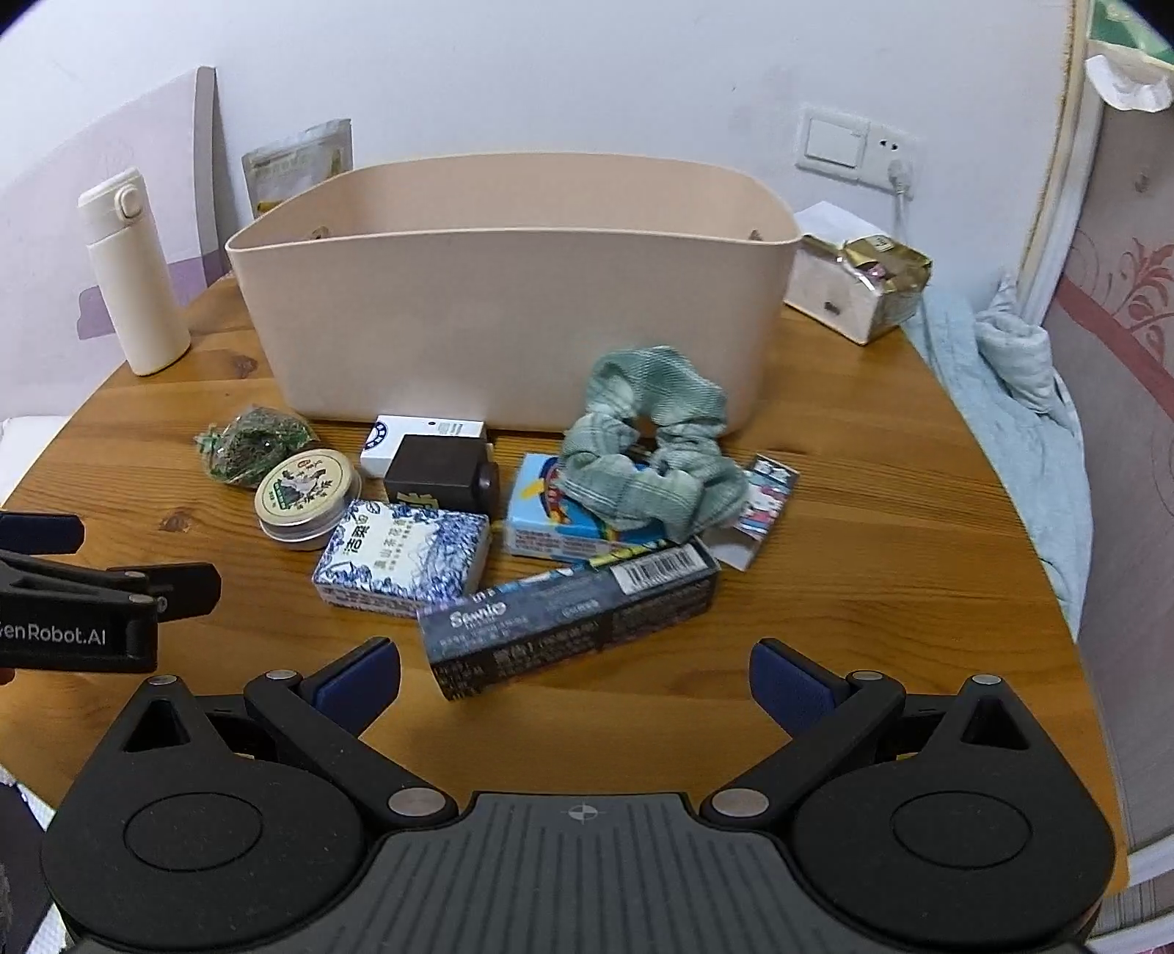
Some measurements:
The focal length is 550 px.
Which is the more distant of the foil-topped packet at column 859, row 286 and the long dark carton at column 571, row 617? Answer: the foil-topped packet
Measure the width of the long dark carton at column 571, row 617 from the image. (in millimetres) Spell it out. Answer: thirty-two millimetres
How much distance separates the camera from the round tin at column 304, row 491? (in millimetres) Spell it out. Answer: two hundred twenty-nine millimetres
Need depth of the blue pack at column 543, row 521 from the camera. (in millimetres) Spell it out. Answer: two hundred seventeen millimetres
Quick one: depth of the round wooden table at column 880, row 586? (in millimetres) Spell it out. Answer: two hundred twenty-five millimetres
